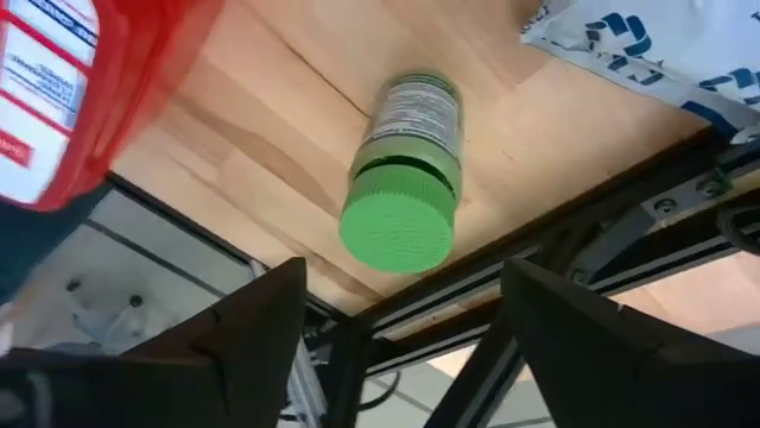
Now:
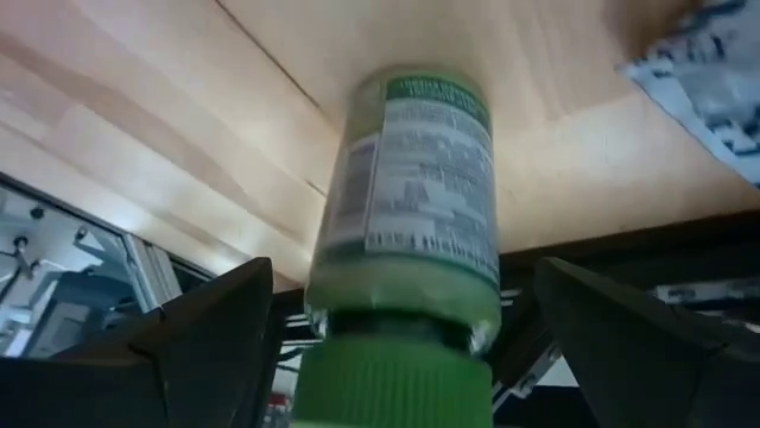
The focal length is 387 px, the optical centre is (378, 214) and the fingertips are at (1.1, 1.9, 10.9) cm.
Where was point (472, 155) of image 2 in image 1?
[436, 101]
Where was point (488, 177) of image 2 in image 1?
[450, 114]
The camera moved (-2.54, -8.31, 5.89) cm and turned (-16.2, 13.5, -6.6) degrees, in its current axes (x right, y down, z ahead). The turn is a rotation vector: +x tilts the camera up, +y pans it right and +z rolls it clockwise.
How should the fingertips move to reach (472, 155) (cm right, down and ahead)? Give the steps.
Same point in image 1: (436, 101)
Lens distortion: small
Corrected for the turn = (436, 101) rotated by (16.2, -13.5, 6.6) degrees = (367, -27)
Parallax in y = -27 - 155 = -182 px
Pixels from centre = -27 - 214 = -241 px
Depth = (focal length × move down - pixels from centre × move ahead) / parallax = (387 × (-8.31) - (-241) × 5.89) / (-182) = (-3215.97 - (-1419.49)) / (-182) = -1796.48 / (-182) = 9.9 cm
Right of the camera = (x - centre x) × depth / focal length = (472 - 378) × 9.9 / 387 = 2.4 cm
Down from the camera = (y - centre y) × depth / focal length = (155 - 214) × 9.9 / 387 = -1.5 cm
From the fingertips = (right, down, depth) - fingertips = (2.4, -1.5, 9.9) - (1.1, 1.9, 10.9) = (1.3, -3.4, -1.0) cm
Would closing now pinch that exact spot? no
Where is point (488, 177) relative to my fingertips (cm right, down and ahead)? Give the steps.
Same point in image 1: (450, 114)
Lens distortion: small
Corrected for the turn = (450, 114) rotated by (16.2, -13.5, 6.6) degrees = (379, -7)
Parallax in y = -7 - 177 = -184 px
Pixels from centre = -7 - 214 = -221 px
Depth = (focal length × move down - pixels from centre × move ahead) / parallax = (387 × (-8.31) - (-221) × 5.89) / (-184) = (-3215.97 - (-1301.69)) / (-184) = -1914.28 / (-184) = 10.4 cm
Right of the camera = (x - centre x) × depth / focal length = (488 - 378) × 10.4 / 387 = 3.0 cm
Down from the camera = (y - centre y) × depth / focal length = (177 - 214) × 10.4 / 387 = -1.0 cm
From the fingertips = (right, down, depth) - fingertips = (3.0, -1.0, 10.4) - (1.1, 1.9, 10.9) = (1.9, -2.9, -0.5) cm
Would closing now pinch that exact spot? no
